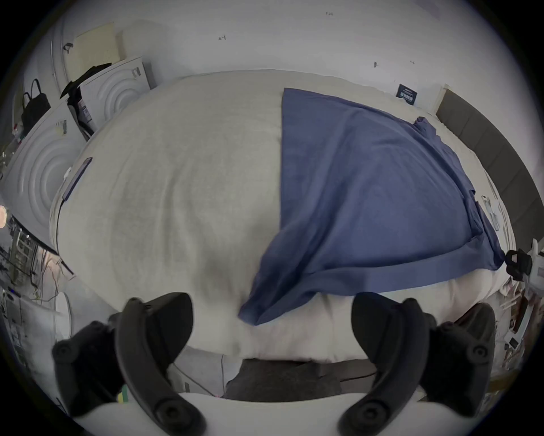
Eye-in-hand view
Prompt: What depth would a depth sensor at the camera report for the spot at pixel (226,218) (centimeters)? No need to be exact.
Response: about 19 centimeters

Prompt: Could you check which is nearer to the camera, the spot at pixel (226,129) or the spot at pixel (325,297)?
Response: the spot at pixel (325,297)

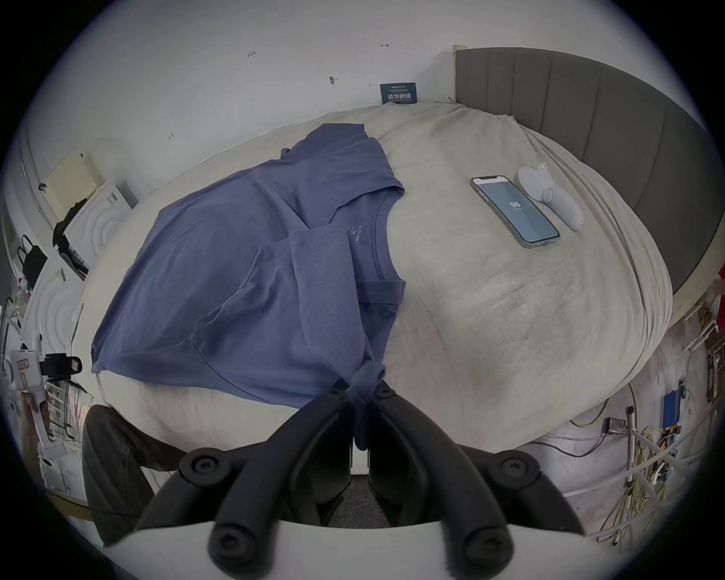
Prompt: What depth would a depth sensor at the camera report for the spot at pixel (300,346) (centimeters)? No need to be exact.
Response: about 16 centimeters

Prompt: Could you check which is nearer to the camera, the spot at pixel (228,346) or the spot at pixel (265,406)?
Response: the spot at pixel (265,406)

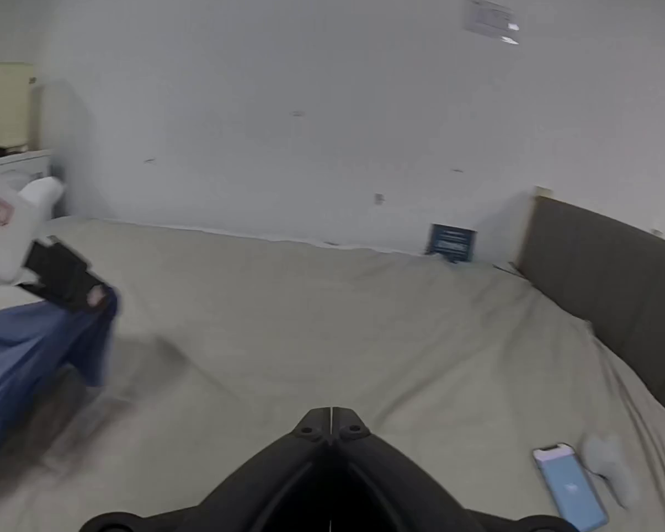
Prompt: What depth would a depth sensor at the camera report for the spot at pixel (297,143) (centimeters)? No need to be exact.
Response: about 112 centimeters

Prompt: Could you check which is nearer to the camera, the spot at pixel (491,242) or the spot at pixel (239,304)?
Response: the spot at pixel (239,304)

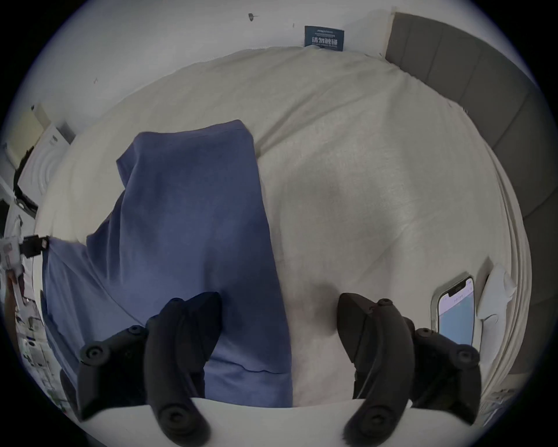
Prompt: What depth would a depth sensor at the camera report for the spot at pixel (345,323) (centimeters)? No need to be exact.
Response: about 9 centimeters

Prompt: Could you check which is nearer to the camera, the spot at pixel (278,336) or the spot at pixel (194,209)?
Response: the spot at pixel (278,336)

